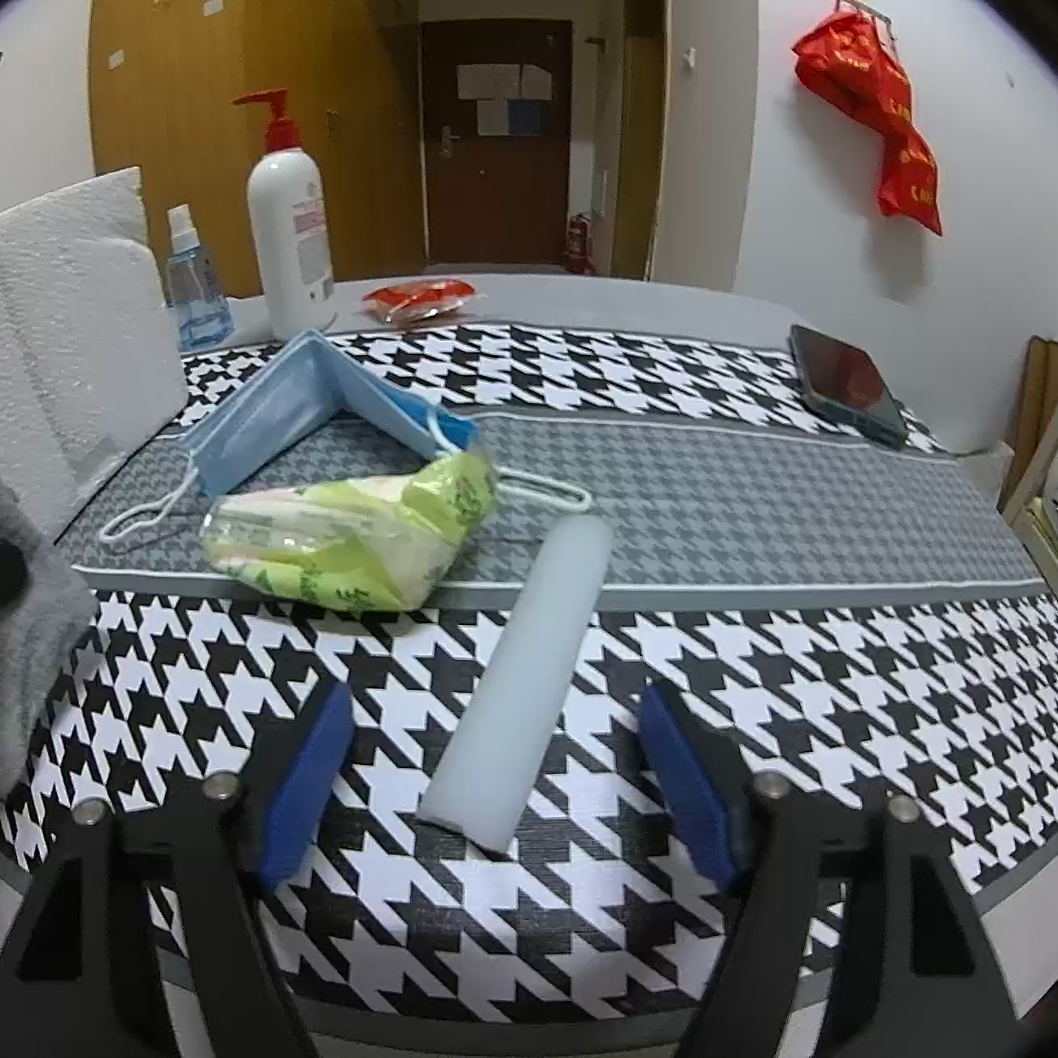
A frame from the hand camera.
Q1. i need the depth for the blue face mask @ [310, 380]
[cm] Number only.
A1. 21

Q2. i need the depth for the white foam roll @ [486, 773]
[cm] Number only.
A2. 11

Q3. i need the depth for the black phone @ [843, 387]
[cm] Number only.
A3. 25

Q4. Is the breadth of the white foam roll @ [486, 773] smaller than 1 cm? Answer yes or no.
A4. no

